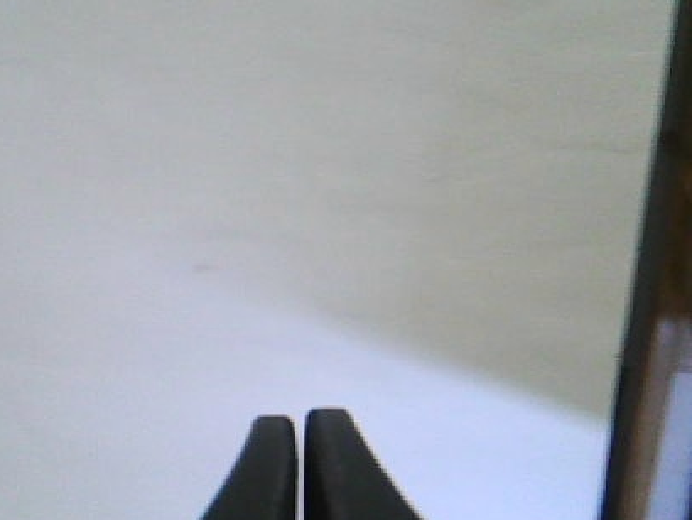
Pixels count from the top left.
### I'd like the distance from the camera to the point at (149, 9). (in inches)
31.4 in

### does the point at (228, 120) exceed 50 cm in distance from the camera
yes

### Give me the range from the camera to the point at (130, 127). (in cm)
85.5 cm

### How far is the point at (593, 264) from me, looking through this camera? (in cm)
85.2 cm

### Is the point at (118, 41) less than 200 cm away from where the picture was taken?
yes

